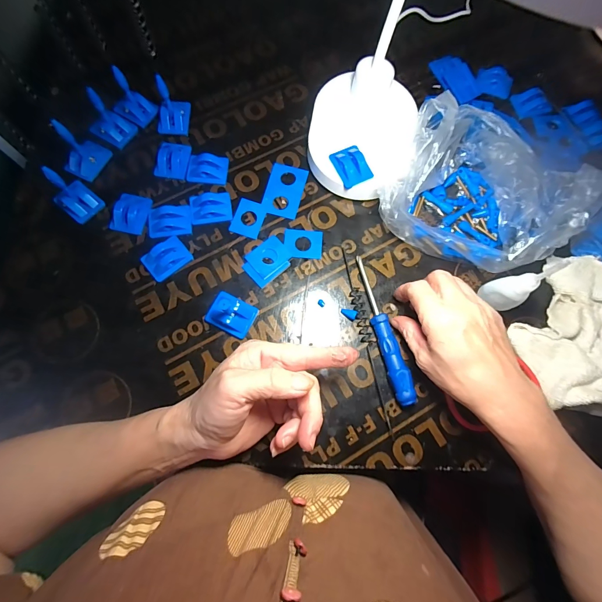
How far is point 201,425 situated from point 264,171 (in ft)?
0.918

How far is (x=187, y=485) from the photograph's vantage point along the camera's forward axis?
0.826 feet

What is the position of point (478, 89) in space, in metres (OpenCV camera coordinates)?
(0.222, -0.265, 0.411)

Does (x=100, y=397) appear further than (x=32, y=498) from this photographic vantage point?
Yes

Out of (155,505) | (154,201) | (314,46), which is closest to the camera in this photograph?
(155,505)

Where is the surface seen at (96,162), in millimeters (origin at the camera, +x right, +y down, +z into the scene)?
(-227, -154, 366)

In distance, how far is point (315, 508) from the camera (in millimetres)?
253

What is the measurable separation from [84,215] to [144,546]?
31.5cm

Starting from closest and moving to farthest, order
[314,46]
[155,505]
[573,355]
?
[155,505] → [573,355] → [314,46]

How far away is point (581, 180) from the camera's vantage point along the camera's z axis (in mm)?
303

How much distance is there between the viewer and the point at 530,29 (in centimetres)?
44.7

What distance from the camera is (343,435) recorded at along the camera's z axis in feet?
1.019

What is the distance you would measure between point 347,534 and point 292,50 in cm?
53.2

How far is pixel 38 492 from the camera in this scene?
23.5 centimetres

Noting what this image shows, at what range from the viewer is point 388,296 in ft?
1.137

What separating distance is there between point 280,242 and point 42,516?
0.982 ft

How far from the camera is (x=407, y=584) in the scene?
21.2 cm

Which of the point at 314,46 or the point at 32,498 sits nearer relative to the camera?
the point at 32,498

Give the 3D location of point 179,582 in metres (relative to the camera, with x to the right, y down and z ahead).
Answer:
(-0.069, 0.159, 0.186)

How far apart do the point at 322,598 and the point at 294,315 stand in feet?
0.711

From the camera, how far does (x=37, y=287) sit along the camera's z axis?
0.338 m

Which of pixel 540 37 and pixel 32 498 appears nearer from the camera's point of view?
pixel 32 498

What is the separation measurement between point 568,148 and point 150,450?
1.811 feet
